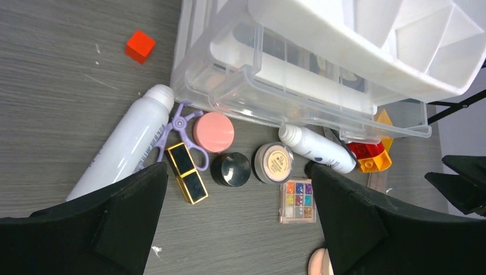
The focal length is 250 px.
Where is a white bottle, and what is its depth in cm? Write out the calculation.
Position in the image: (122, 154)
Endpoints: (109, 137), (143, 162)
Size in pixels = sqrt((143 - 109)**2 + (162 - 137)**2) = 42 px
Physical size ~ 4.2 cm
Distance = focal length * physical size / size in pixels = 250 * 4.2 / 42 = 25.0 cm
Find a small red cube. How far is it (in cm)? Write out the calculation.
Position in the image: (140, 44)
Endpoints: (132, 57), (147, 35)
Size in pixels = sqrt((147 - 132)**2 + (57 - 35)**2) = 27 px
Physical size ~ 3.2 cm
Distance = focal length * physical size / size in pixels = 250 * 3.2 / 27 = 29.6 cm
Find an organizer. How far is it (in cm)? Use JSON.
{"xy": [299, 62], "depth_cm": 24.4}
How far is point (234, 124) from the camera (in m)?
0.364
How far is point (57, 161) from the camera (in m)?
0.252
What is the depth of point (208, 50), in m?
0.207
